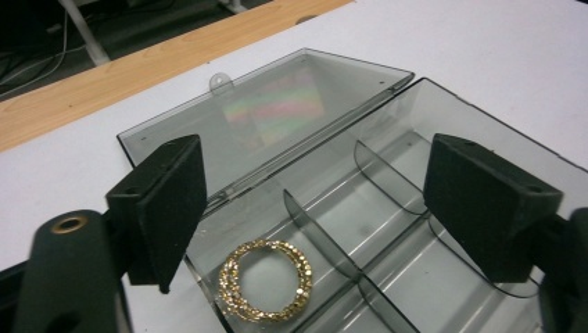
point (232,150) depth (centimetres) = 22.1
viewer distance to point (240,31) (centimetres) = 35.3
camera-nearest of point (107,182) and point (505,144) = point (505,144)
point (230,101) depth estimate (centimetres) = 25.2
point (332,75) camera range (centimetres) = 26.3
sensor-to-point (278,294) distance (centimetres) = 15.9
